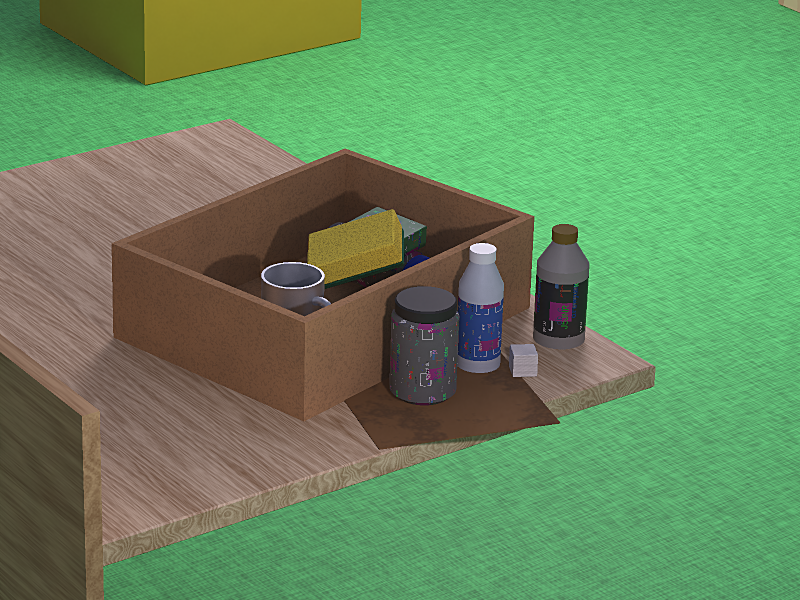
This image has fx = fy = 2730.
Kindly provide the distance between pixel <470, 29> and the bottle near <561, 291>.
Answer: Pixel <470, 29> and the bottle near <561, 291> sit about 2.93 m from each other.
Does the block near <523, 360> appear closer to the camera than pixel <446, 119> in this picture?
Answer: Yes.
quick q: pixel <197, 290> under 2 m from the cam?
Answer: No.
